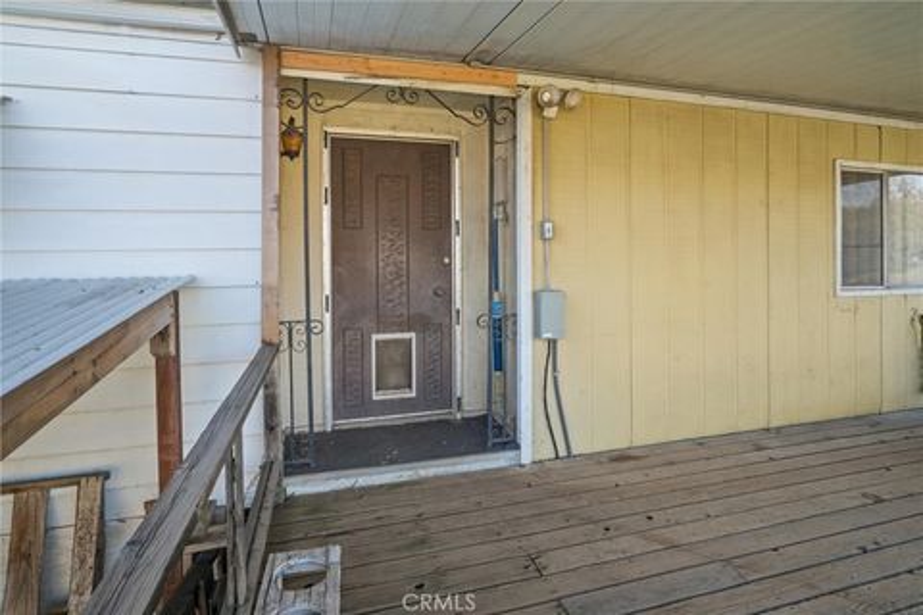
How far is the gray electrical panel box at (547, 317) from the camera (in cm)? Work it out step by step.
Endpoints: (549, 288), (549, 339)
Actual size ≈ 30.9 cm
Size in the image = 339 - 288 = 51 px
Focal length ≈ 530 px
Depth = focal length · actual size / size in the image = 530 · 30.9 / 51 = 321.1 cm
